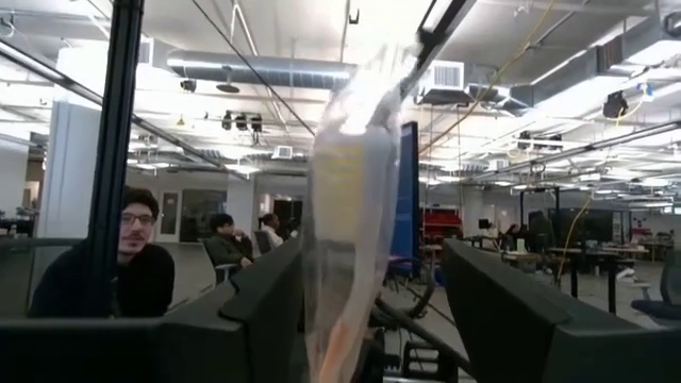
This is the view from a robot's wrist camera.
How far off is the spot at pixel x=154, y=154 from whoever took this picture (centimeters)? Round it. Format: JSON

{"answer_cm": 523}

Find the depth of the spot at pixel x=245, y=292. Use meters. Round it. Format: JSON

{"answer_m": 0.07}

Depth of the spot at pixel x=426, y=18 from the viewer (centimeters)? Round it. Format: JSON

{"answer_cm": 205}

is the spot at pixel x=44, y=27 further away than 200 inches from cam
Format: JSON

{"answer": false}

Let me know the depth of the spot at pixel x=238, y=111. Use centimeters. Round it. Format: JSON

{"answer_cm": 517}

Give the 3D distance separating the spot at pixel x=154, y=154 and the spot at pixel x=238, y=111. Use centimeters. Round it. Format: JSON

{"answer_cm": 145}

